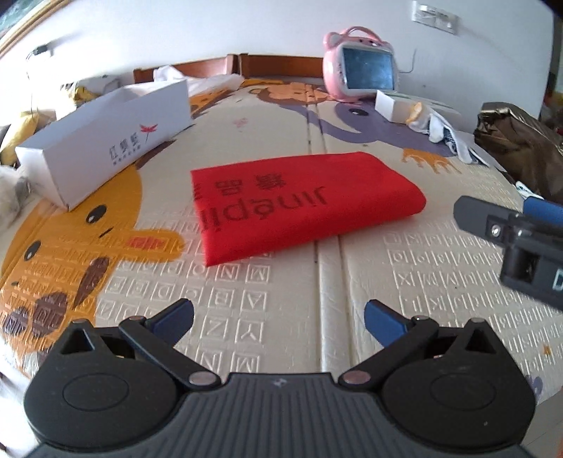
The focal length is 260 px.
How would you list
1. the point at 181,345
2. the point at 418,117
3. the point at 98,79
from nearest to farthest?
1. the point at 181,345
2. the point at 418,117
3. the point at 98,79

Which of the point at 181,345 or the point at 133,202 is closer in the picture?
the point at 181,345

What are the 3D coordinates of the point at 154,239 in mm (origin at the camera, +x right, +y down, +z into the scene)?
(-121, 0, 234)

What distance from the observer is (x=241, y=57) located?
692mm

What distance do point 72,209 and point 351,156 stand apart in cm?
37.1

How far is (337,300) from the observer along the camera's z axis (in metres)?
0.190

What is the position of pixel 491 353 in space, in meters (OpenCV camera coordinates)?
(0.070, 0.037, 0.059)

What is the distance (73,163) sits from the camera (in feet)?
0.822

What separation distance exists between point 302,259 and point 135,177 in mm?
265

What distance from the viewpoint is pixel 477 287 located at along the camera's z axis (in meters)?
0.191

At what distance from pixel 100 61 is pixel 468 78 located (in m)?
1.467

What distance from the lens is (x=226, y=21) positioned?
644mm

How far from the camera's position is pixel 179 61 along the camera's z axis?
2.441 ft

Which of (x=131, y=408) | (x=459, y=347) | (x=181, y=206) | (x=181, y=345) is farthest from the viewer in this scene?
(x=181, y=206)

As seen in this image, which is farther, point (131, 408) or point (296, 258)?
point (296, 258)

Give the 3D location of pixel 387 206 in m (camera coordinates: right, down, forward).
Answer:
(0.103, -0.031, 0.233)

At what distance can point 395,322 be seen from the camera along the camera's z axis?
9.7cm

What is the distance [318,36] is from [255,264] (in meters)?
0.844

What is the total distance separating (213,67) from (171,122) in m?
0.499

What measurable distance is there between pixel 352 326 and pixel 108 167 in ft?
1.195

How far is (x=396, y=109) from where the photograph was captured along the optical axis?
0.468 metres

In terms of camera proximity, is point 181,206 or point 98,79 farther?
point 98,79

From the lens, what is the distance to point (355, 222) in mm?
229
